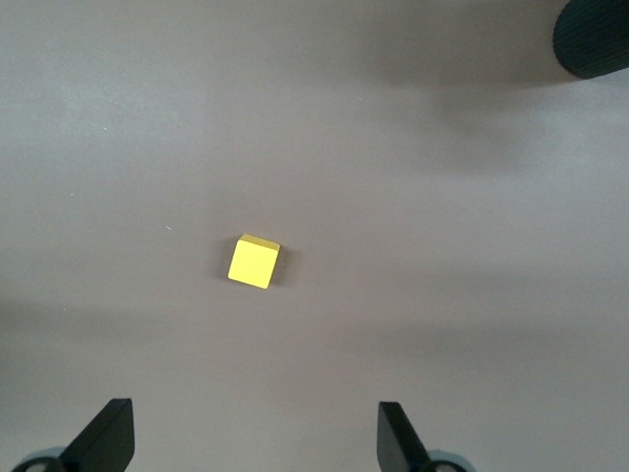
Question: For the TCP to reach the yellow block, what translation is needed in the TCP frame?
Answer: 0.02 m to the left, 0.02 m up and 0.34 m forward, gripper frame.

